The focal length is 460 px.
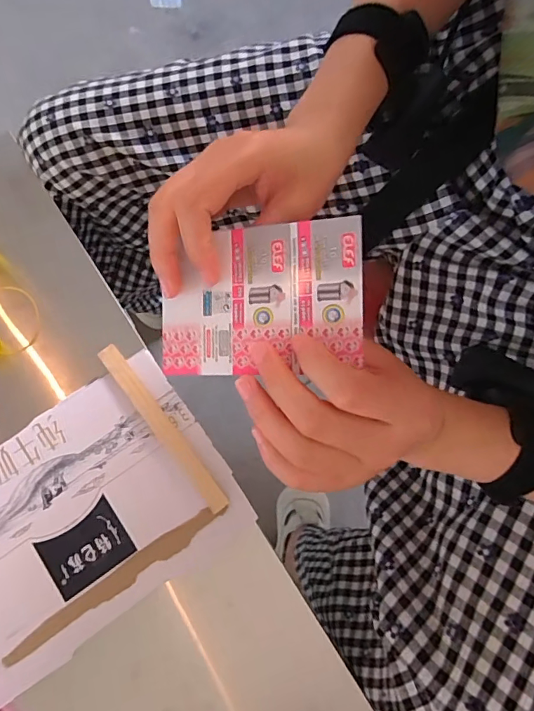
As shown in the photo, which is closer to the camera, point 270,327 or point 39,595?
point 270,327

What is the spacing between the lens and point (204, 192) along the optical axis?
0.22m

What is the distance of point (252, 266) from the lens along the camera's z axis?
0.815ft

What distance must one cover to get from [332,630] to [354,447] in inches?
12.30

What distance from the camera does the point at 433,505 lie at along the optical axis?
1.300ft

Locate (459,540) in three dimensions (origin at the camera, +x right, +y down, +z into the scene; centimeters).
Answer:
(13.7, 13.3, 35.0)

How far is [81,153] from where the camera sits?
40.2cm

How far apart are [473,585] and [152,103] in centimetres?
45.0

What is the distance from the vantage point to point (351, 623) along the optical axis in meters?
0.44

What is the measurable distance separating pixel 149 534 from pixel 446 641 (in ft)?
0.76

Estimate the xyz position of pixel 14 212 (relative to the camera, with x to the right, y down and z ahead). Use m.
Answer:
(-0.251, -0.143, 0.435)

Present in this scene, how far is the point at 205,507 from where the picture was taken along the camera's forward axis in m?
0.40

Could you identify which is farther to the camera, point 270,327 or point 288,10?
point 288,10

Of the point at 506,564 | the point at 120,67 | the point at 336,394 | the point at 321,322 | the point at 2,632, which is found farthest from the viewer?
the point at 120,67

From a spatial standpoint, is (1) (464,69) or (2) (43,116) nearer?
(1) (464,69)

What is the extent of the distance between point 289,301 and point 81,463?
26.5 centimetres

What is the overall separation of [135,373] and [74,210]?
0.641 ft

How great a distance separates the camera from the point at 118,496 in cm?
39.6

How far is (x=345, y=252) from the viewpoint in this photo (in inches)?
9.35

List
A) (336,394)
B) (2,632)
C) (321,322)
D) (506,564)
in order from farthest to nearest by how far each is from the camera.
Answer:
(2,632)
(506,564)
(321,322)
(336,394)

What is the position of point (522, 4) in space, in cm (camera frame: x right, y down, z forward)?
(17.0, -23.6, 32.4)

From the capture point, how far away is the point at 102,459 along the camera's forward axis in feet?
1.31

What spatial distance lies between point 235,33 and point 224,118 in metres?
0.84
